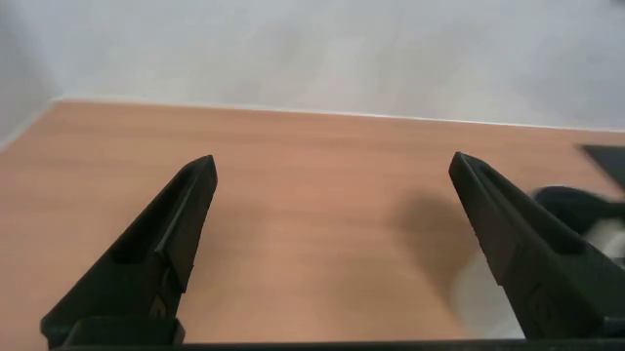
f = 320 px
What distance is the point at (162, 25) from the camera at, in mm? roughly 667mm
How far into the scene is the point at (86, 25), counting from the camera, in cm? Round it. roughly 67cm
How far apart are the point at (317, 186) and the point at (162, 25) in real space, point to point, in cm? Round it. roughly 48cm
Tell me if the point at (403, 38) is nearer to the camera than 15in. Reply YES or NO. NO
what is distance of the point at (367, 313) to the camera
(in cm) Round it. roughly 45cm
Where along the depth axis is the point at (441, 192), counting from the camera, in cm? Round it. roughly 64cm
